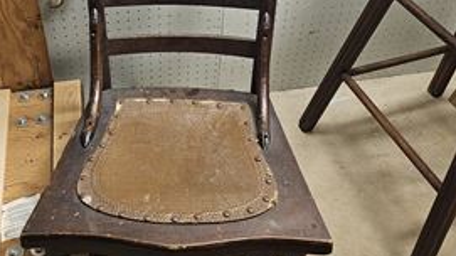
What's the 3D distance the spot at pixel [5, 54] to the white paper on bench at [17, 216]?
[a] 0.78 m
[b] 0.38 m
b
How far off is the spot at pixel [5, 54] from whoever took this picture?
[a] 0.97 m
[b] 0.60 m
[c] 0.37 m
[d] 1.56 m
d
The white paper on bench at [17, 216] is how far from the camera?
[a] 0.15 m
[b] 0.65 m
[c] 1.34 m
[d] 0.31 m
c
The spot at pixel [145, 137] is how far from the camera?
[a] 2.89 m
[b] 1.89 m
[c] 1.24 m
c
